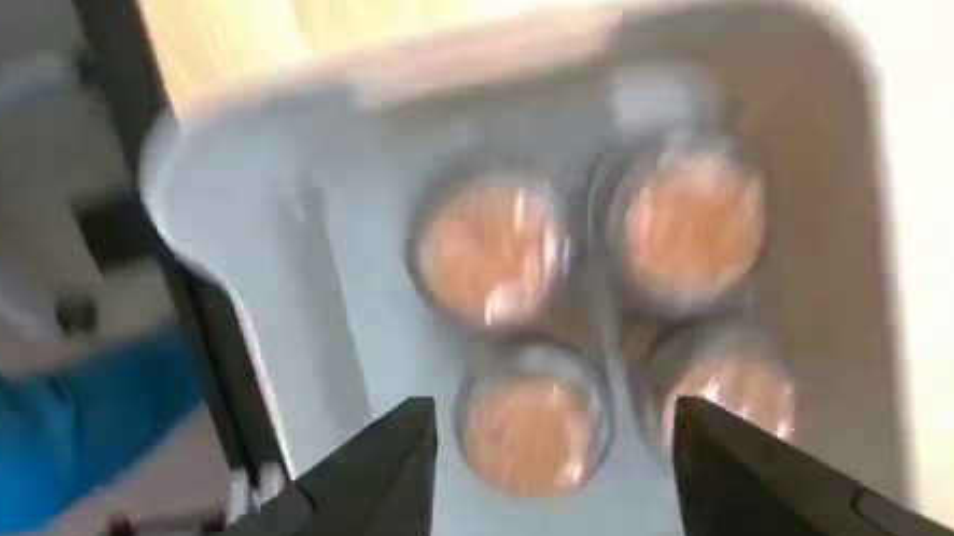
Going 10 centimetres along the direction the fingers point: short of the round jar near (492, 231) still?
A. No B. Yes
A
